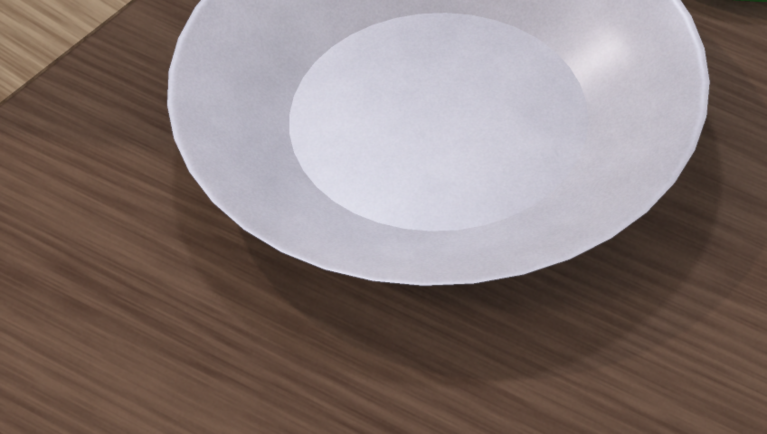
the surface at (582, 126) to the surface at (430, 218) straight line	5.9 cm
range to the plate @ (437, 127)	75.9 cm
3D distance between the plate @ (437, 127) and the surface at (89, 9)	12.6 cm
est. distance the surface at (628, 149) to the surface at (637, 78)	2.9 cm
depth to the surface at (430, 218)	73.5 cm
